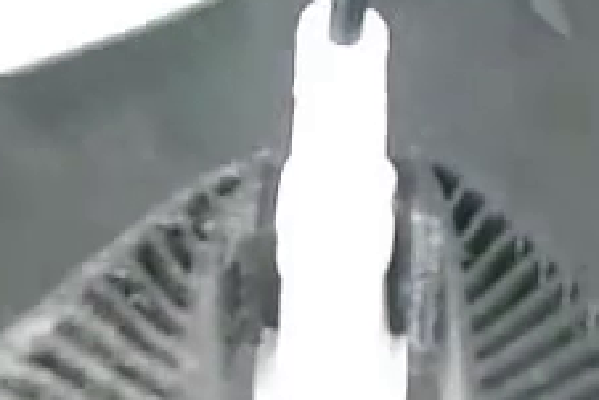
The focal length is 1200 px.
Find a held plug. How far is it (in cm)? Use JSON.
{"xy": [337, 329], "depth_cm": 11.9}
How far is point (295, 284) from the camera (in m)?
0.120
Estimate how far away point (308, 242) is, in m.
0.120
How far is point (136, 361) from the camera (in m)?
0.096
